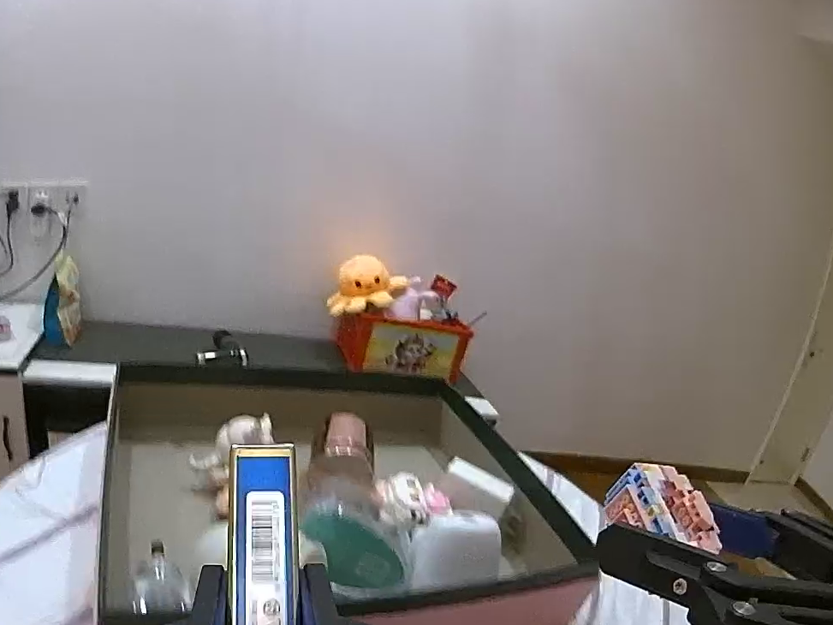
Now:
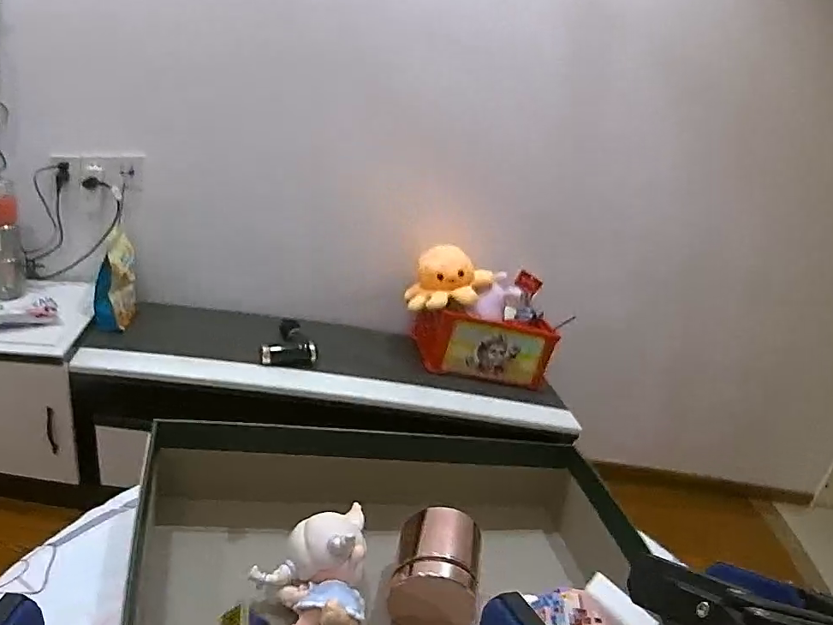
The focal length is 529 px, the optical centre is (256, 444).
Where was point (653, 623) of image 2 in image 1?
[509, 488]
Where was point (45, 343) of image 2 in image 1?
[1, 357]
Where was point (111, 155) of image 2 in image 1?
[57, 183]
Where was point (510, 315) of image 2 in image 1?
[426, 316]
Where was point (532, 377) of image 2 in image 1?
[449, 372]
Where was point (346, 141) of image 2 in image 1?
[270, 166]
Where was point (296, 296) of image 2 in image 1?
[229, 311]
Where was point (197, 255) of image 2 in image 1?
[136, 275]
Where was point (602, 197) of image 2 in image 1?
[511, 204]
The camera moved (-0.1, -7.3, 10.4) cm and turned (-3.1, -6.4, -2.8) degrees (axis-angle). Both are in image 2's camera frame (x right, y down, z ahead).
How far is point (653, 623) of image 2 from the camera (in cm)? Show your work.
Same point in image 1: (509, 488)
Lens distortion: too large to triangulate
Depth by eye ≈ 21.4 cm
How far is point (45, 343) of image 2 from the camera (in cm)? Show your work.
Same point in image 1: (1, 357)
Lens distortion: too large to triangulate
Depth by eye ≈ 105.0 cm
